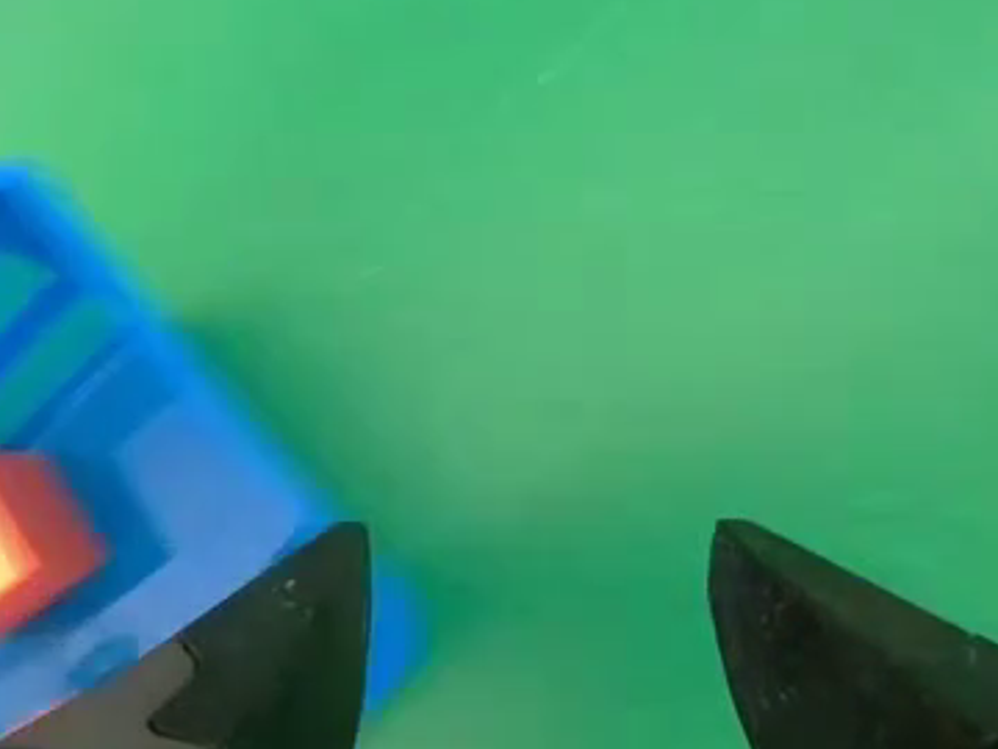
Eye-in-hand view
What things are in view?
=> A blue plastic bin with a red block-like object inside, a green surface, and two dark gripper fingers.
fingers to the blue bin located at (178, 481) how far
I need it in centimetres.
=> 11.7 centimeters
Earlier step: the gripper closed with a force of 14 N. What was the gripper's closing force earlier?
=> The gripper closed with a force of 14 N.
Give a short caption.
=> Open gripper over a green surface
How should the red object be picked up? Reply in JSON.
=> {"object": "red block-like object", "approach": "from above, fingers open", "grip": "gentle, on opposite sides", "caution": "avoid hitting the container walls"}
